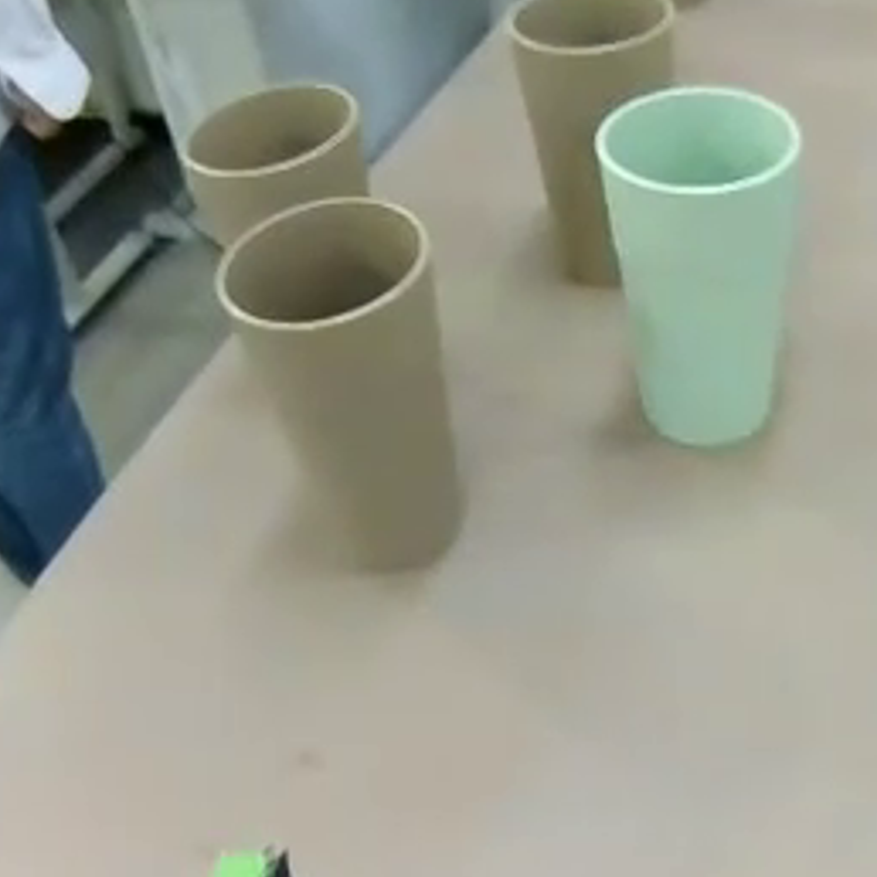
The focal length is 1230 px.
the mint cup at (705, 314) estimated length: 18 centimeters.
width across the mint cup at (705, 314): 8 centimeters.
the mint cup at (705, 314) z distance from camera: 55 centimeters.
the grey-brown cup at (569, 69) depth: 60 centimeters.
